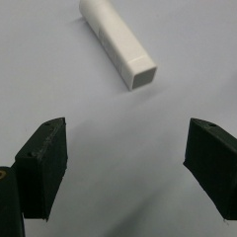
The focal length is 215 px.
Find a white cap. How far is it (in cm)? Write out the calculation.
Location: (118, 44)
Edges: (103, 48), (130, 31)
Apparent span = √((130 − 103)² + (48 − 31)²) = 32 px
Physical span ≈ 2.5 cm
Depth = focal length × physical span ÷ apparent span = 215 × 2.5 ÷ 32 = 16.8 cm
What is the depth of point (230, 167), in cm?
7.1
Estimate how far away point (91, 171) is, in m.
0.133
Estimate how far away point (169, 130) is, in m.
0.145
